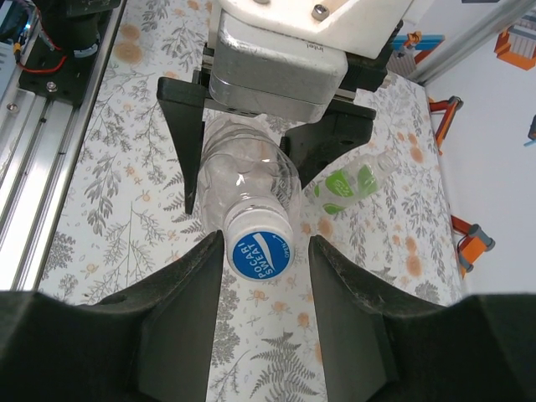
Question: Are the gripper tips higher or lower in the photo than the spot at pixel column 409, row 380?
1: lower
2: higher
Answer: 2: higher

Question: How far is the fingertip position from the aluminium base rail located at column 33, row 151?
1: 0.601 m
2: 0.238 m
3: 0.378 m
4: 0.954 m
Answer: 3: 0.378 m

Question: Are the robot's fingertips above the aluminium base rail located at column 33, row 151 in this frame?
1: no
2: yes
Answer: 1: no

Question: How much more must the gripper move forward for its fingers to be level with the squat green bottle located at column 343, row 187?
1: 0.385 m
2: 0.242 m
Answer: 2: 0.242 m

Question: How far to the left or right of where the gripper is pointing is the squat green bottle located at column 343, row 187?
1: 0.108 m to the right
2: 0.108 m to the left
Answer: 1: 0.108 m to the right

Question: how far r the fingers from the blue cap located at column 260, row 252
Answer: 0.010 m

